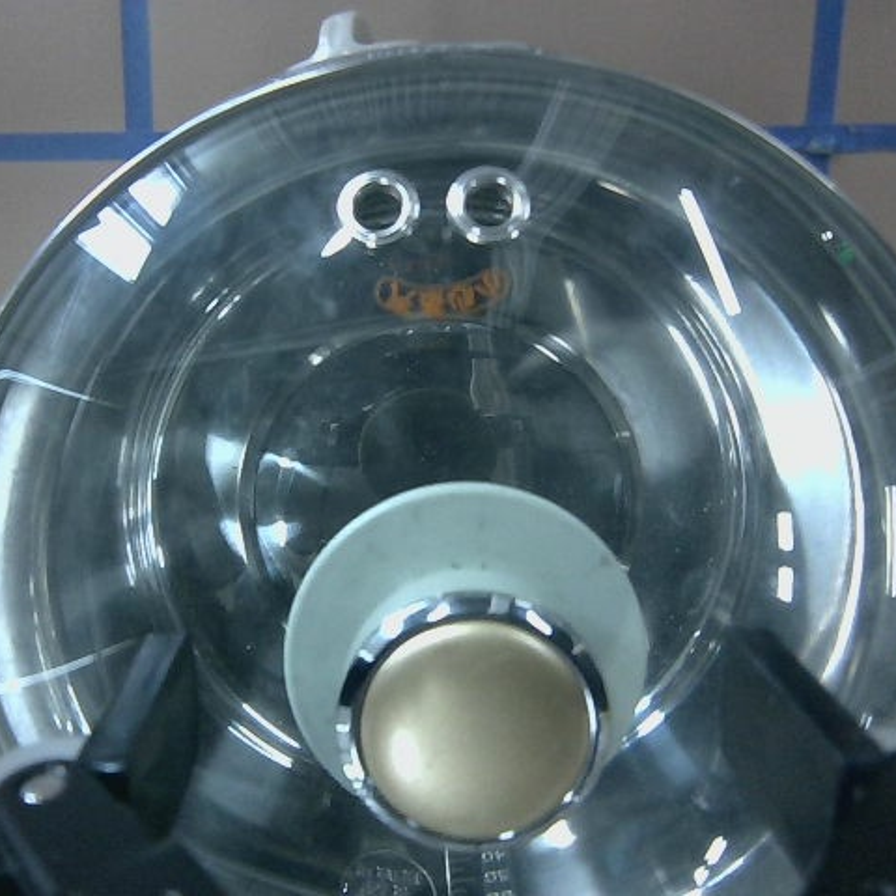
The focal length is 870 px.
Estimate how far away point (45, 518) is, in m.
0.198
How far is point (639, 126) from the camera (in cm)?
17.7
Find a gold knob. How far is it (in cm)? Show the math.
Position in the image: (478, 723)
Endpoints: (359, 730), (594, 730)
Apparent span = 594 - 359 = 235 px
Actual span ~ 3.7 cm
Depth = focal length * actual span / apparent span = 870 * 3.7 / 235 = 13.7 cm
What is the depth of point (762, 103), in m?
0.302
